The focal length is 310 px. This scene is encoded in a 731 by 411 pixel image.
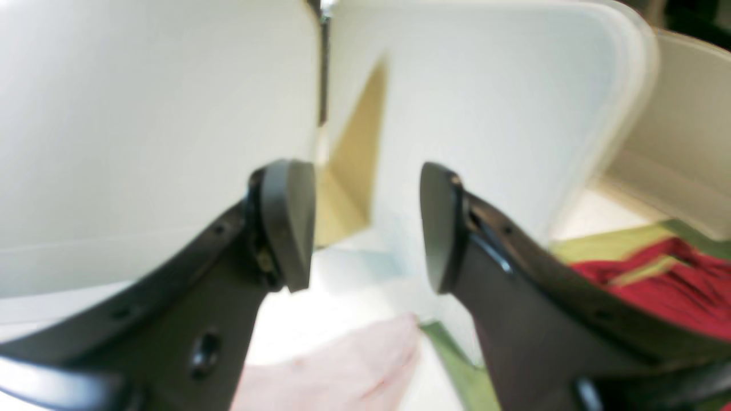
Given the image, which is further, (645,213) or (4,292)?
(645,213)

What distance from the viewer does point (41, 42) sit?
347 millimetres

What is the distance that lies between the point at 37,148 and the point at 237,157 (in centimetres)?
24.3

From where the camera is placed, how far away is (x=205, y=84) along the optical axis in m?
0.440

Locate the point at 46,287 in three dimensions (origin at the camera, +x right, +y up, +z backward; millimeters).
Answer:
(-535, -137, -515)

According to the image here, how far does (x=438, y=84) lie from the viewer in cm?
42.7

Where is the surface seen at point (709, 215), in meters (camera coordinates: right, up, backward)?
(1.005, -0.028, -0.900)

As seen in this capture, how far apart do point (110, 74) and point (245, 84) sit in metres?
0.159

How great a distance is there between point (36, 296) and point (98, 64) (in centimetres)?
42.7

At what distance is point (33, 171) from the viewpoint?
413 millimetres

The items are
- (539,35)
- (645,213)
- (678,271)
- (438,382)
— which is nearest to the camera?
(539,35)

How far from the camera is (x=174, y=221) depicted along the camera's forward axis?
1.744 ft

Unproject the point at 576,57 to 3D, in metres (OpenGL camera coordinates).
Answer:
(0.182, 0.129, -0.270)

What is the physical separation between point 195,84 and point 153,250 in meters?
0.304

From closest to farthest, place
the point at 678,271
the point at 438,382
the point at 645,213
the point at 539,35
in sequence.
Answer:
the point at 539,35 → the point at 438,382 → the point at 678,271 → the point at 645,213

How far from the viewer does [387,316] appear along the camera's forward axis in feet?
1.747

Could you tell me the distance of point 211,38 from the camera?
412 millimetres

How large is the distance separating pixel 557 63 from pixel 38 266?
30.13 inches

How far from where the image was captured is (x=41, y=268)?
496 millimetres

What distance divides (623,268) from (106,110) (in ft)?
3.179

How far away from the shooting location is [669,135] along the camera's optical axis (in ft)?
3.215

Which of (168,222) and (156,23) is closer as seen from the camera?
(156,23)

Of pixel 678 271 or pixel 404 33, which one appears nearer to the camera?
pixel 404 33
